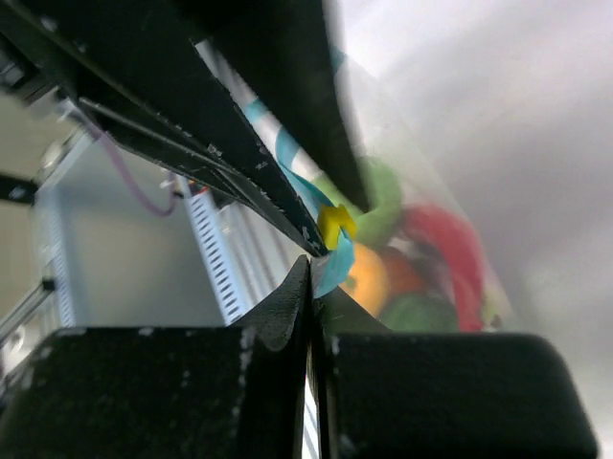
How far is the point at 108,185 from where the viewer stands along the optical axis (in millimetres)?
693

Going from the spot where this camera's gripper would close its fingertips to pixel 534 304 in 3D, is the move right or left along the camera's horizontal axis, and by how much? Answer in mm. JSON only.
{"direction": "right", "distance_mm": 185}

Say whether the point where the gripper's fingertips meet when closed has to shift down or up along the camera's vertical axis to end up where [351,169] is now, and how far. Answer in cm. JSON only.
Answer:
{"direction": "up", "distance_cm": 4.0}

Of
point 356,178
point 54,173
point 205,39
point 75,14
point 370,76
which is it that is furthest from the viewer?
point 54,173

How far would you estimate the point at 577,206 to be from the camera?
0.991 ft

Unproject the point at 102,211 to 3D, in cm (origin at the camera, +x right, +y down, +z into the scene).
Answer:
(-38.2, -3.8, 68.4)

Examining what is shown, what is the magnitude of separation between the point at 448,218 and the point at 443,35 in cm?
20.2

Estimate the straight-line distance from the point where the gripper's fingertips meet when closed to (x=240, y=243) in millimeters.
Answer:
351

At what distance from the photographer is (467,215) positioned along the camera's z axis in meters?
0.347

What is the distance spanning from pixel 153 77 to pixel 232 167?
0.032 metres

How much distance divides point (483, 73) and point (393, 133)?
4.04 inches

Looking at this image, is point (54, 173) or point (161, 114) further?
point (54, 173)

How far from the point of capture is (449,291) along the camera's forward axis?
325 mm

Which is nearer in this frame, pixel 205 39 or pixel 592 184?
pixel 205 39

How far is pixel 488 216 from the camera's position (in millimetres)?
337

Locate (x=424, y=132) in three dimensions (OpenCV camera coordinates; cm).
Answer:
(11.8, -10.3, 38.7)

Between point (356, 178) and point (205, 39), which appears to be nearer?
point (205, 39)

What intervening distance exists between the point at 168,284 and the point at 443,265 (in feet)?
1.294

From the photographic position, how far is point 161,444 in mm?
29

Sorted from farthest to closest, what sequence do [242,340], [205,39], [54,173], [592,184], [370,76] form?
[54,173] > [370,76] > [592,184] > [205,39] > [242,340]

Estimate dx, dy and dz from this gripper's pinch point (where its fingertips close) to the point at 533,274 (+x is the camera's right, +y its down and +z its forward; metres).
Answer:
(0.187, 0.019, 0.159)

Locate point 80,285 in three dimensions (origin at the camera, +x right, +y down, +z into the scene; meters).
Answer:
(-0.418, 0.097, 0.674)

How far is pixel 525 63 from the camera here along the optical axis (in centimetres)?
34.6

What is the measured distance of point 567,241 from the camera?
0.301m

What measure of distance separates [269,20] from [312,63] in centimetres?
1.7

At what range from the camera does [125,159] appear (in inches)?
26.69
